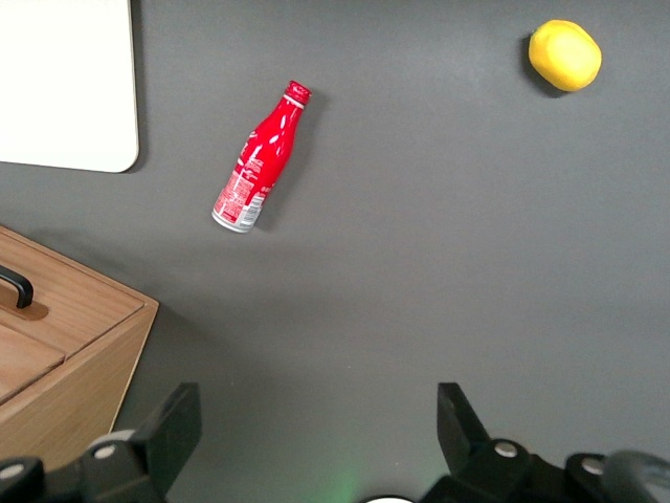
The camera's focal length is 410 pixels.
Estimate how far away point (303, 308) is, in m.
0.557
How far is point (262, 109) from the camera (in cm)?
48.9
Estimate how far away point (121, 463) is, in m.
0.092
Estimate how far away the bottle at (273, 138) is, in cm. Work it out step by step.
Real span ≈ 18.5 cm
Endpoints: (228, 228), (300, 85)
Apparent span = √((300 − 228)² + (228 − 85)²) = 160 px
Distance from the camera = focal length × real span / apparent span = 410 × 18.5 / 160 = 47.4 cm
